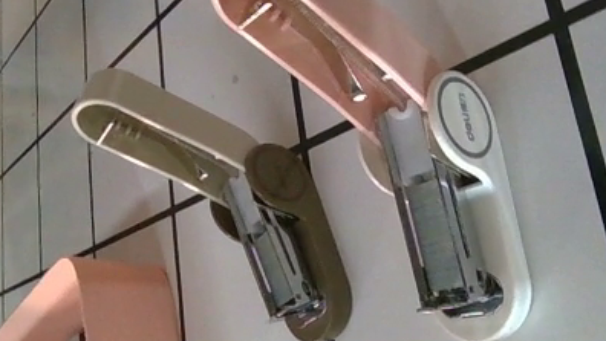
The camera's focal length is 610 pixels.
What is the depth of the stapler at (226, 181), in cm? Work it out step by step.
True size ~ 10.5 cm
Edges: (109, 68), (351, 302)
Size in the image = sqrt((351 - 109)**2 + (302 - 68)**2) = 337 px
Depth = focal length * true size / size in the image = 610 * 10.5 / 337 = 19.0 cm
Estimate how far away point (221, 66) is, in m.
0.261
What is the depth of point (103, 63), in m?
0.364
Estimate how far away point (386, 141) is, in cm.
15.5
